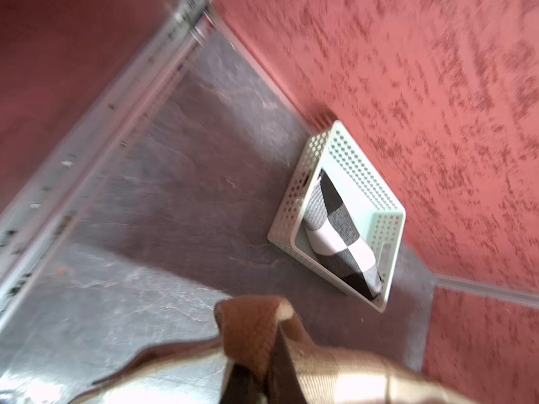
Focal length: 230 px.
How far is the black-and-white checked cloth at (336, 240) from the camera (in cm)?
45.5
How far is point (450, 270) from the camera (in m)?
0.867
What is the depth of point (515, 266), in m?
0.644
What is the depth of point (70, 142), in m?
0.284
